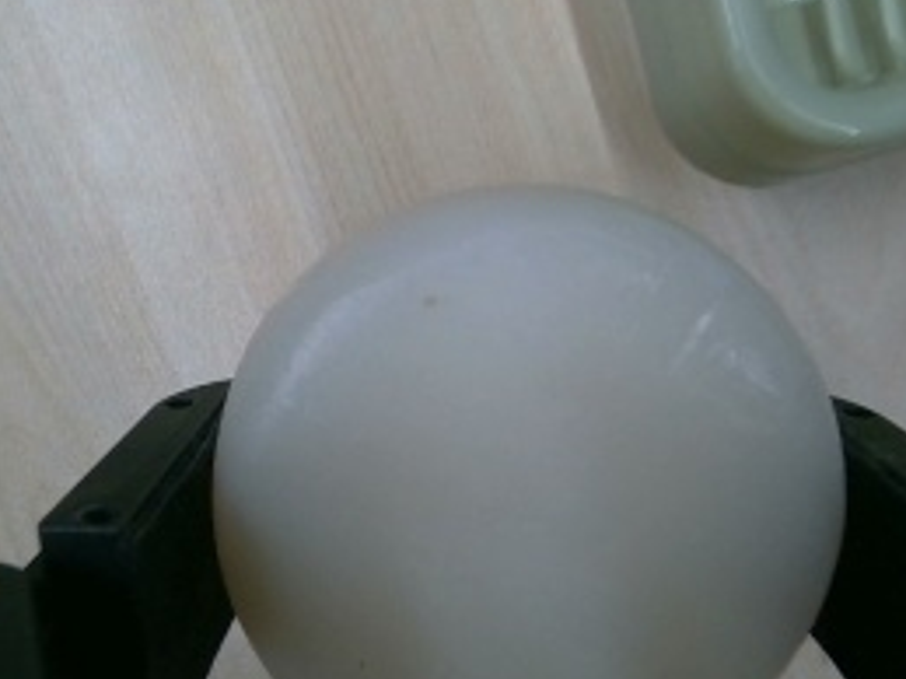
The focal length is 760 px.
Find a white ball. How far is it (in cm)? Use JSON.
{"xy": [529, 467], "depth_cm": 7.0}
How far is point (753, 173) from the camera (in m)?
0.126
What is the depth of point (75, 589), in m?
0.066
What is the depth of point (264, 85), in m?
0.142
